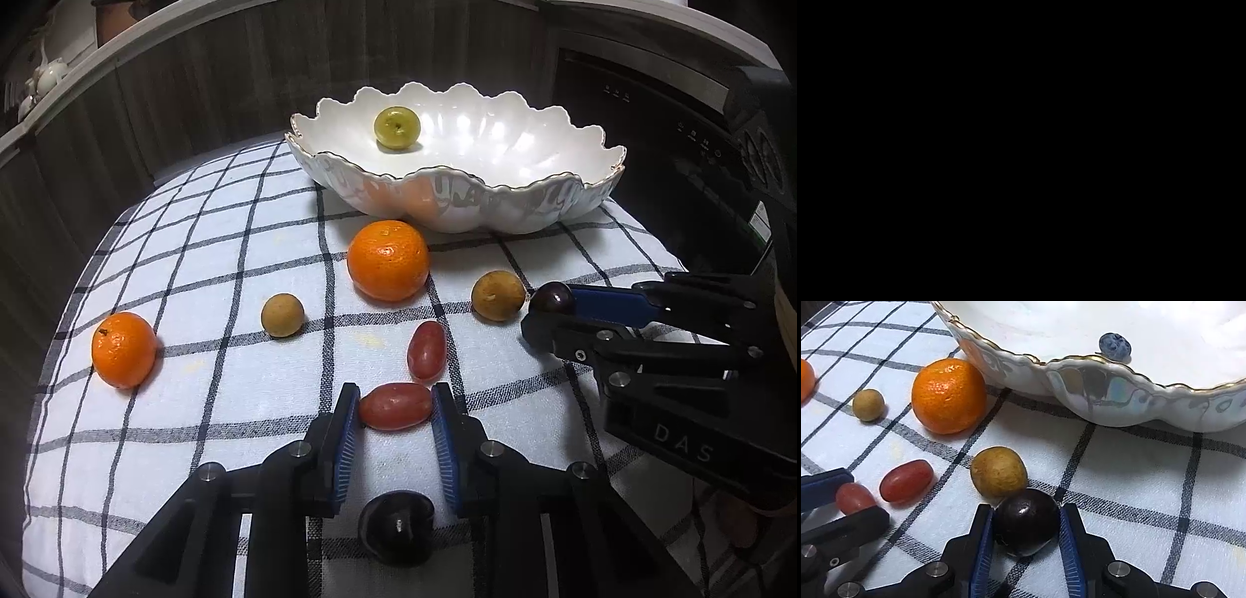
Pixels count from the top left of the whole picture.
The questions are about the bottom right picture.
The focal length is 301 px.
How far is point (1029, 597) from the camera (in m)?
0.110
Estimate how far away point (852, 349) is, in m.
0.254
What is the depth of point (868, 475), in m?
0.159
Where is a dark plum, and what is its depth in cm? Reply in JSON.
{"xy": [1026, 520], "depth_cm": 11.0}
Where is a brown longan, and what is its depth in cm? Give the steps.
Pixel: (999, 473)
Endpoints: (973, 485), (1021, 459)
Size in pixels = √((1021 − 973)² + (485 − 459)²) = 55 px
Physical size ≈ 2.5 cm
Depth = focal length × physical size / size in pixels = 301 × 2.5 / 55 = 13.7 cm
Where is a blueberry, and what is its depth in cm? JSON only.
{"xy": [1115, 345], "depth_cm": 18.2}
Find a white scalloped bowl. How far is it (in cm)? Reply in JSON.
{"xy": [1167, 398], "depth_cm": 9.9}
